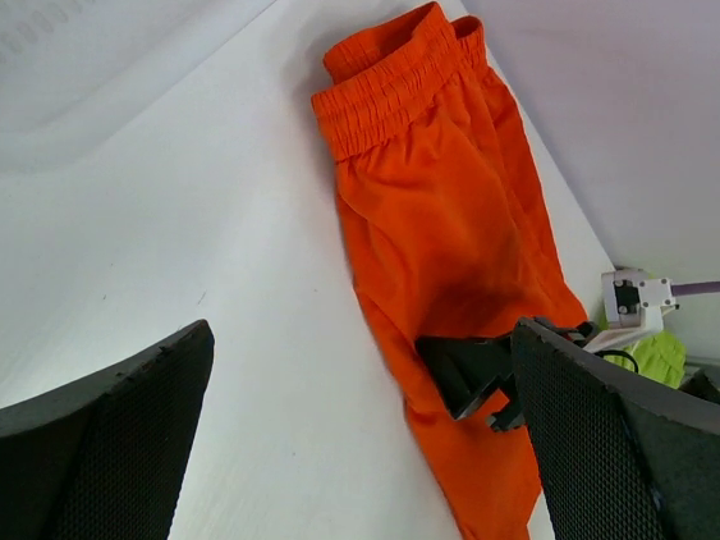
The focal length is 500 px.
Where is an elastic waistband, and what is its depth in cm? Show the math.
Position in the image: (389, 69)
Edges: (363, 31), (409, 123)
Size in the image = sqrt((409 - 363)**2 + (123 - 31)**2) = 103 px
Real size ~ 7.1 cm
Distance = focal length * real size / size in the image = 500 * 7.1 / 103 = 34.5 cm
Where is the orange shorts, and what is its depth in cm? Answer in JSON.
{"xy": [440, 201], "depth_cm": 38.6}
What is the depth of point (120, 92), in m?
0.274
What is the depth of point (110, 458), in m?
0.091
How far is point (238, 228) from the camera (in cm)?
32.4
